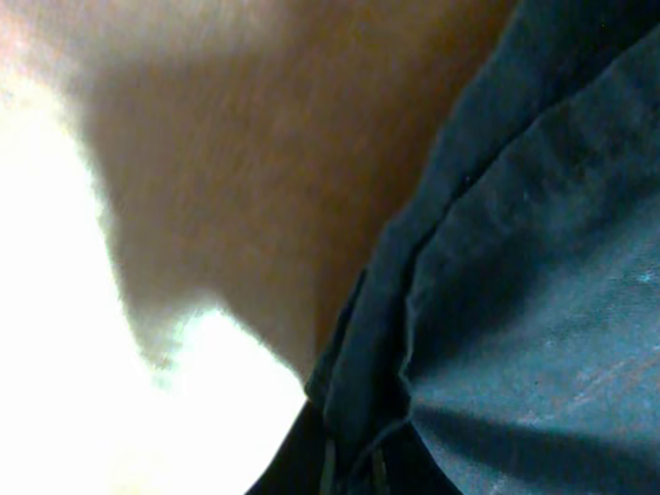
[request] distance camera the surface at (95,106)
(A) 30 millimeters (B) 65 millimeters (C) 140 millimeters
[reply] B
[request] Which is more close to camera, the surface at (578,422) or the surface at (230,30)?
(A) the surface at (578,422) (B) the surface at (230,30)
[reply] B
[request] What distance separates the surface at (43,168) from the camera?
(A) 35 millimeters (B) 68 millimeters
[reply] B
